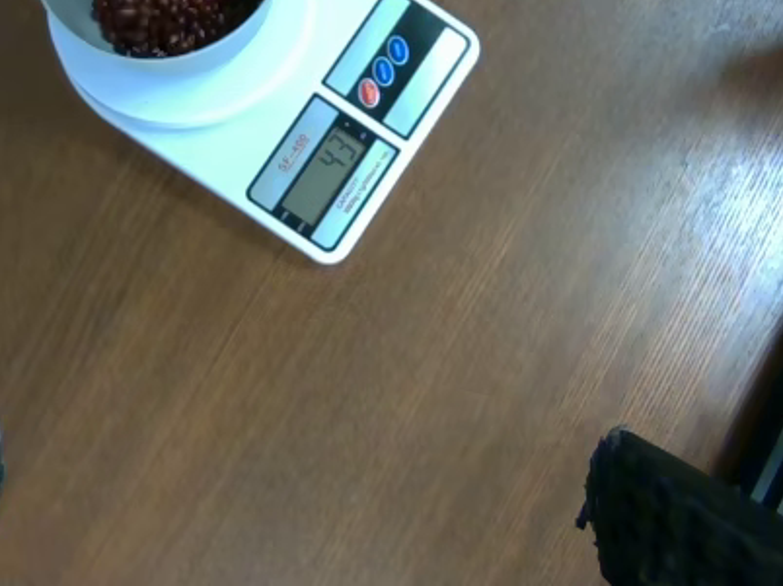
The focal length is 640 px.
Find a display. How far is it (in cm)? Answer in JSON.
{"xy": [335, 158], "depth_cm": 33.8}
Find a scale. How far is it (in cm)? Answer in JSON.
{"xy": [293, 127], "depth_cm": 33.7}
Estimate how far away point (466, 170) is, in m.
0.352
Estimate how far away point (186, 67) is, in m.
0.292
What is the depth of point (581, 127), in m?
0.353
